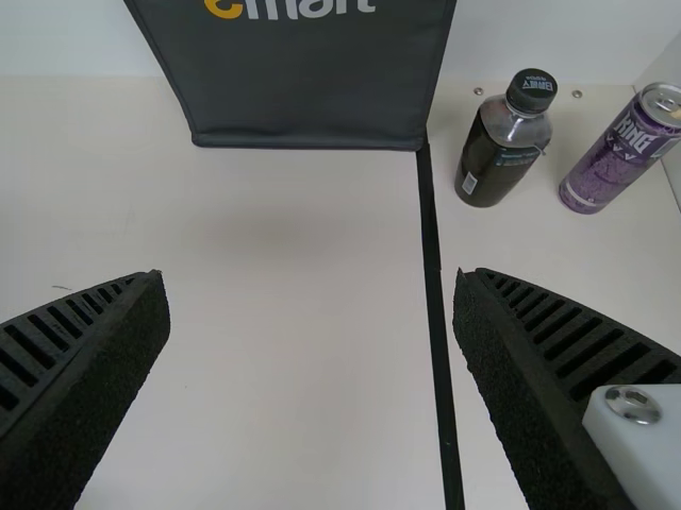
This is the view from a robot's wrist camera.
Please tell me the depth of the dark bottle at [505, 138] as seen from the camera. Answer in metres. 0.396 metres, roughly.
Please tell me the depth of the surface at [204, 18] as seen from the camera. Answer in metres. 0.388 metres, roughly.
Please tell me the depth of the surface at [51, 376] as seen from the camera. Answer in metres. 0.071 metres, roughly.
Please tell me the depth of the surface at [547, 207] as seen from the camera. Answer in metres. 0.511 metres, roughly.
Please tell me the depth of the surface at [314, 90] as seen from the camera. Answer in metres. 0.466 metres, roughly.
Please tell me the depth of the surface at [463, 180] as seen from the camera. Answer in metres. 0.484 metres, roughly.
